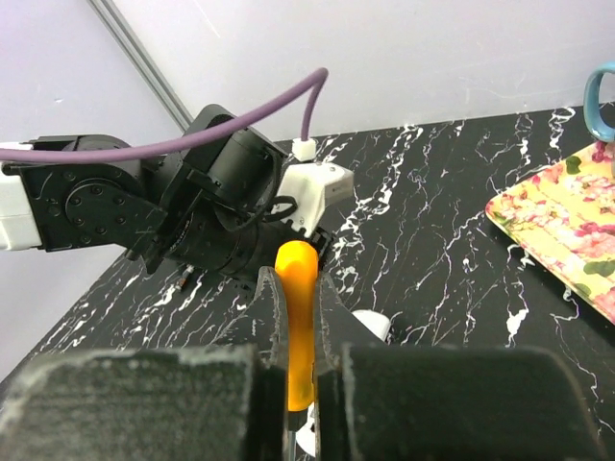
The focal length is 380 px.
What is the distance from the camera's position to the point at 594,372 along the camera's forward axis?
0.925 ft

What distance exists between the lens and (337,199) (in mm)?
346

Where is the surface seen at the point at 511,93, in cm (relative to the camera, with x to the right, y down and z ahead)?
(28.5, -20.0, 52.9)

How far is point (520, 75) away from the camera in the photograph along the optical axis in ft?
1.661

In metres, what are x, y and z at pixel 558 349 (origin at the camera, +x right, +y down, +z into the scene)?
(0.201, 0.093, 0.302)

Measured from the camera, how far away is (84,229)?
23.2 cm

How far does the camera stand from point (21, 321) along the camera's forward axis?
66.3 centimetres

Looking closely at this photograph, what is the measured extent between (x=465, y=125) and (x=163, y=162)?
0.468m

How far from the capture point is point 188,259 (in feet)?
0.940

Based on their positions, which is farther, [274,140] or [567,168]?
[274,140]

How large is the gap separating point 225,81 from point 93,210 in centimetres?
61.3

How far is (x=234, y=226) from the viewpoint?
0.296 metres

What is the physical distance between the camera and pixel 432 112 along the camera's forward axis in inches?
23.97

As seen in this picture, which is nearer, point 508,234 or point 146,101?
point 508,234

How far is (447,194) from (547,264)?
166 millimetres

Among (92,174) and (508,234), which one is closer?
(92,174)

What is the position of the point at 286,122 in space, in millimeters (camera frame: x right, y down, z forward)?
(-50, -232, 777)

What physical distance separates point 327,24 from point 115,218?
485 millimetres

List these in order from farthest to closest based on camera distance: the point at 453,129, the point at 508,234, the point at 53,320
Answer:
1. the point at 53,320
2. the point at 453,129
3. the point at 508,234

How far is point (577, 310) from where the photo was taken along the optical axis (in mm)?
318

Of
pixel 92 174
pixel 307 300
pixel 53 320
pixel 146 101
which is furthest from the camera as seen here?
pixel 146 101

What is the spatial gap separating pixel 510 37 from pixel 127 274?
714 mm

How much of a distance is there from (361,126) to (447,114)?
0.158m
